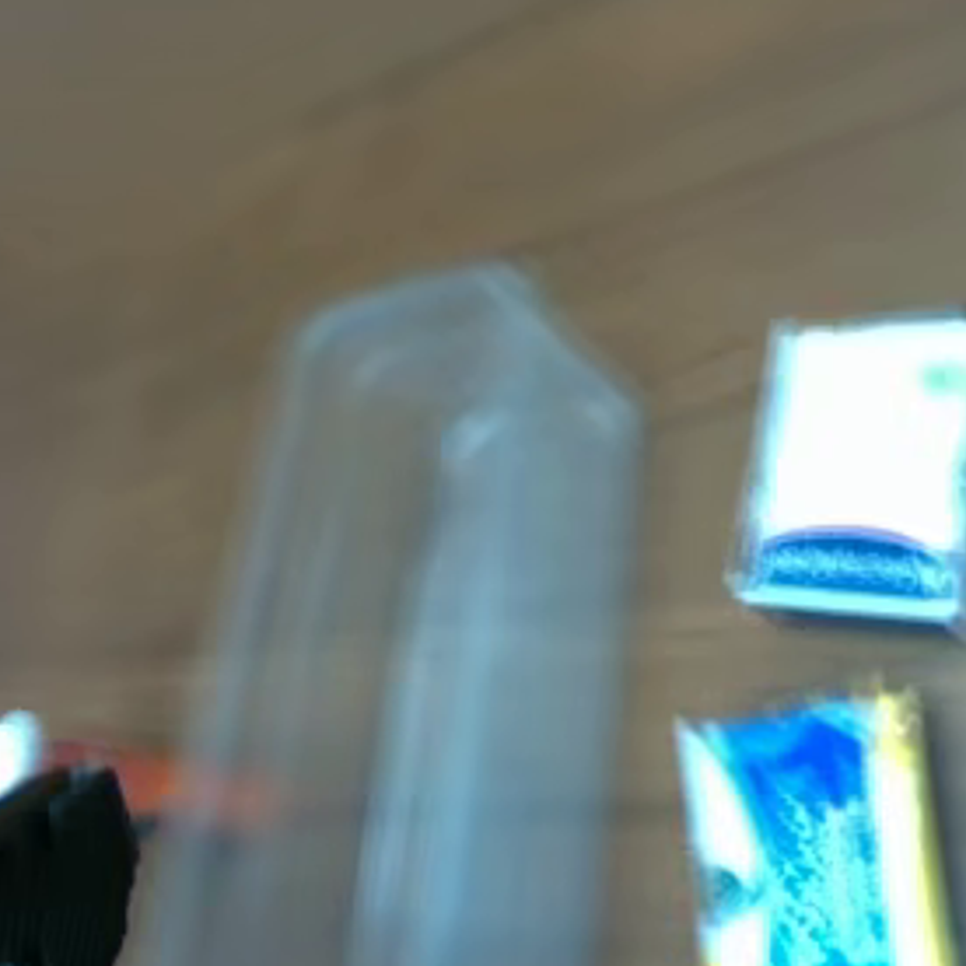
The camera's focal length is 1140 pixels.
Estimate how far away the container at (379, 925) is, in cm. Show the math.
Actual size ≈ 16.2 cm
Edge pixels: (218, 643), (619, 684)
Size in pixels = √((619 − 218)² + (684 − 643)²) = 403 px
Distance from the camera = focal length × actual size ÷ size in pixels = 1140 × 16.2 ÷ 403 = 45.8 cm
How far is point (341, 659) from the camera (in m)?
0.529
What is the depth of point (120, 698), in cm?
64.4
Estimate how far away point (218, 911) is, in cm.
43.9
